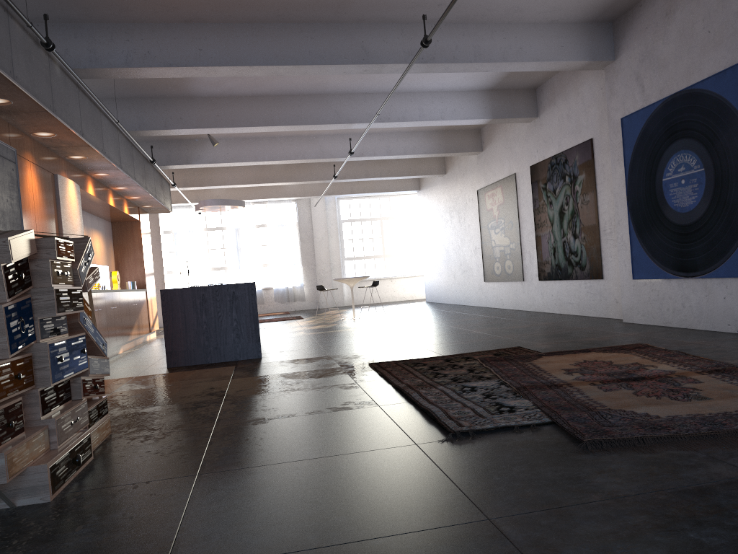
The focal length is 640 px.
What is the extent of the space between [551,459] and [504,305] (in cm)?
1084

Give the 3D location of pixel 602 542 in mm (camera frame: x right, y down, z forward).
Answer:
(646, 788, 1999)

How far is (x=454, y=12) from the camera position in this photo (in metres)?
7.64

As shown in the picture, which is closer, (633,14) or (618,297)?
(633,14)

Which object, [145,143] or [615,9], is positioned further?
[145,143]

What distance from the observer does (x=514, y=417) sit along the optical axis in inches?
144

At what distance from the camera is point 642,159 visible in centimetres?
797

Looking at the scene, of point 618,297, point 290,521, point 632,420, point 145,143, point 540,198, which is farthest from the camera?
point 145,143

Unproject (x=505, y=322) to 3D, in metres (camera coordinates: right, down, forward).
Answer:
(1.77, 0.50, 10.31)

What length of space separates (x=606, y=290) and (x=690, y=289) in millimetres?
2233

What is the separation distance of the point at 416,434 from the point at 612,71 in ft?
22.2

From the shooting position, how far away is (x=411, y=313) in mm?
14720

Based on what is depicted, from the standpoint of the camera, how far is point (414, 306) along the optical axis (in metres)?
18.0

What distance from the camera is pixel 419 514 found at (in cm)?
236

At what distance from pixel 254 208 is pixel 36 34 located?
16.0 m

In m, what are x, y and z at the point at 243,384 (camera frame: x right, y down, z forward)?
(-1.42, 0.87, 5.92)

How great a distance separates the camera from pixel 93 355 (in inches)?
170

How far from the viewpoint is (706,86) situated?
22.2ft

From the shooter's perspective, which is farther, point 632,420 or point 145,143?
point 145,143

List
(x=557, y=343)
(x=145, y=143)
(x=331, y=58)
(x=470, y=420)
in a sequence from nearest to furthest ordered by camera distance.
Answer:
(x=470, y=420) < (x=557, y=343) < (x=331, y=58) < (x=145, y=143)

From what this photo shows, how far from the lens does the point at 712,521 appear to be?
2086mm

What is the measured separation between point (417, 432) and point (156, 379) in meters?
4.16

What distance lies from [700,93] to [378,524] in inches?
251
